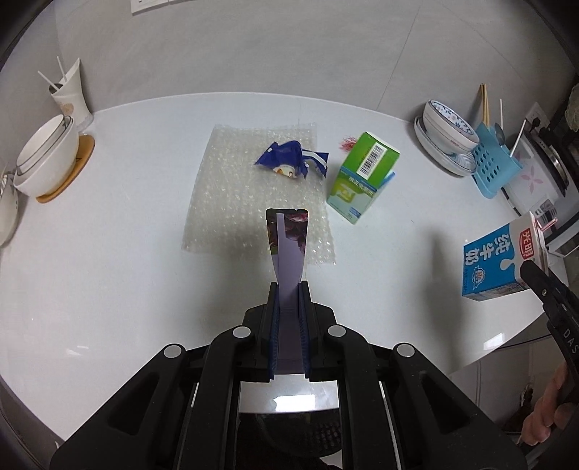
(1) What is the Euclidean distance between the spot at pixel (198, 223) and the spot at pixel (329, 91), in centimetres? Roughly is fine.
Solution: approx. 40 centimetres
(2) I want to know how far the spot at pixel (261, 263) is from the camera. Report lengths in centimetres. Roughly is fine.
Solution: approx. 24 centimetres
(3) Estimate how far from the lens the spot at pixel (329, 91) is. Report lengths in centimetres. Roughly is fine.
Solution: approx. 41 centimetres
